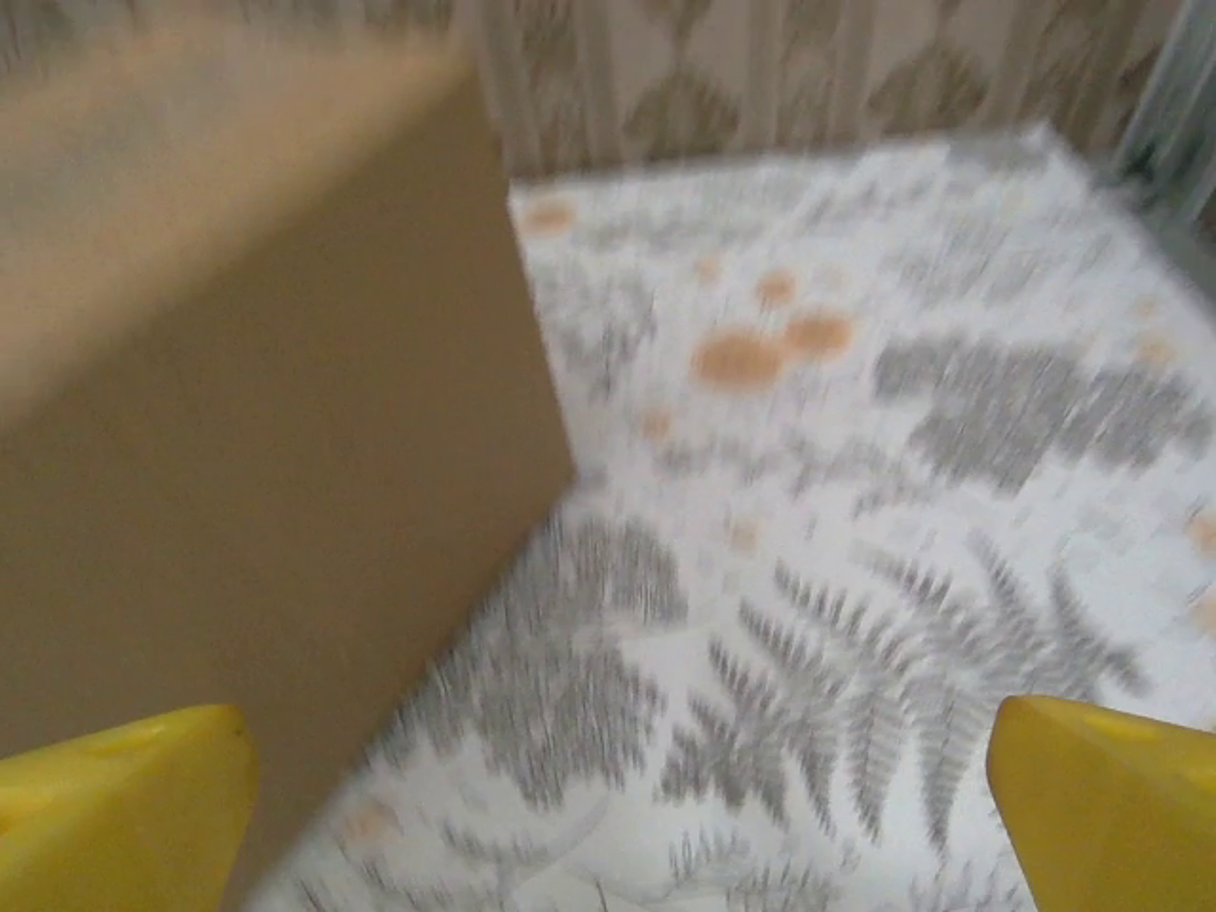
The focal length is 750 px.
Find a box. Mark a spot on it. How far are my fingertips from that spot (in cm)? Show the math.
Where the fingertips would meet: pixel (622, 738), depth ≈ 9.3 cm
Box: pixel (285, 437), depth ≈ 16.5 cm
Forward = object depth - fingertip depth = 16.5 - 9.3 = 7.2 cm
Right of the fingertips ≈ -7.4 cm
Down from the fingertips ≈ -4.0 cm
Total distance = √(forward² + right² + down²) = √(7.2² + (-7.4)² + (-4.0)²) = 11.1 cm
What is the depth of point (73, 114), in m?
0.19
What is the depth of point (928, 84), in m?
0.42
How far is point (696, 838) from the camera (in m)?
0.22
